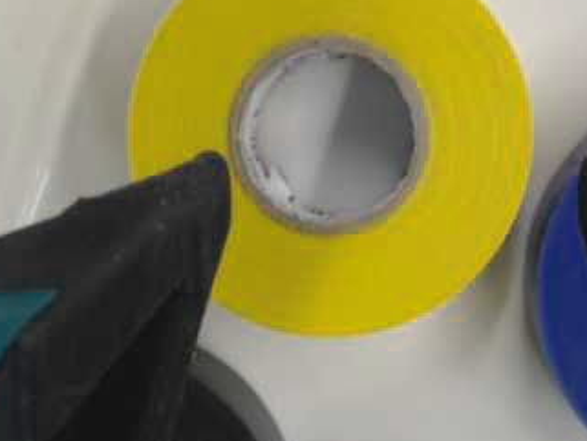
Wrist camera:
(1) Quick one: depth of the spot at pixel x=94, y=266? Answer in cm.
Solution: 11.6 cm
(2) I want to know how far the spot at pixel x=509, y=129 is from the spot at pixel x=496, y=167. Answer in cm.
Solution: 0.7 cm
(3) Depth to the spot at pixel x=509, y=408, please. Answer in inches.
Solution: 9.3 in
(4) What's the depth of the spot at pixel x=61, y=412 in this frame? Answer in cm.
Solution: 10.7 cm
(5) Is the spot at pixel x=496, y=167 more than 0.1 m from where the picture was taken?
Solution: Yes
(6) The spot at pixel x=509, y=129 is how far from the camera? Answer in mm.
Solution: 208 mm
